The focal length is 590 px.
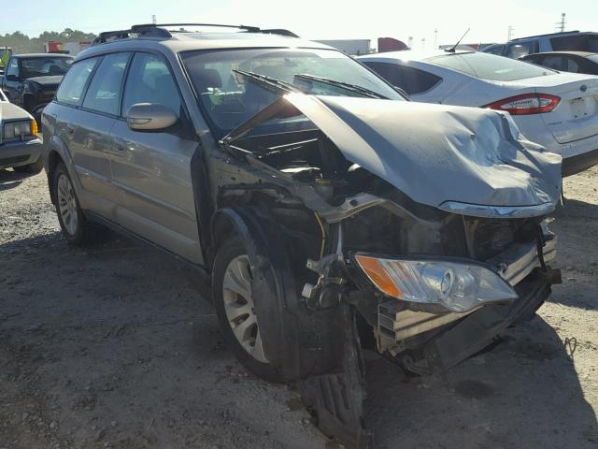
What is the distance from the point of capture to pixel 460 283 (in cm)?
246

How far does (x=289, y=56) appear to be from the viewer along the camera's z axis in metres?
4.21

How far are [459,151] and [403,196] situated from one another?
0.37 m

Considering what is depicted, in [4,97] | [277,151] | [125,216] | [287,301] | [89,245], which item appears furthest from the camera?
[4,97]

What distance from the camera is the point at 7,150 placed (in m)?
8.64

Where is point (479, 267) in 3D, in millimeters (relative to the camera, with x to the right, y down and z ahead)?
(769, 185, 2521)

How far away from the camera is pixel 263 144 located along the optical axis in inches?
138

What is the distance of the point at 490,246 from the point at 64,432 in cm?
225

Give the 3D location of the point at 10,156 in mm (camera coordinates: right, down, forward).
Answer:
(-4227, -993, 8695)

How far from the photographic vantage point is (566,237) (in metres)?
5.50

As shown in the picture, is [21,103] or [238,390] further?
[21,103]

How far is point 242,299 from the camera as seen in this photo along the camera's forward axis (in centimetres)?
334

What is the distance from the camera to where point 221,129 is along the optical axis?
3.57m

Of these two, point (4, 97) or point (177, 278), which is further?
point (4, 97)

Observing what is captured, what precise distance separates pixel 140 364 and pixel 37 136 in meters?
6.94

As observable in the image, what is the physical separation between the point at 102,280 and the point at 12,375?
60.8 inches

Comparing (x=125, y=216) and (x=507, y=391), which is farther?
(x=125, y=216)

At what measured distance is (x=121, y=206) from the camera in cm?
460

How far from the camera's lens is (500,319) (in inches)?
110

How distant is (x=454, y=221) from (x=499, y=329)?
0.56 metres

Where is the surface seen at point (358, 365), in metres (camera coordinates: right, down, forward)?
(0.26, 0.62, 2.63)

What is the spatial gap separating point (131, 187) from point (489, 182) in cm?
265

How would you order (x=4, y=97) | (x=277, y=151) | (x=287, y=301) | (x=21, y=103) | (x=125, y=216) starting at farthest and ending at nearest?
(x=21, y=103) → (x=4, y=97) → (x=125, y=216) → (x=277, y=151) → (x=287, y=301)
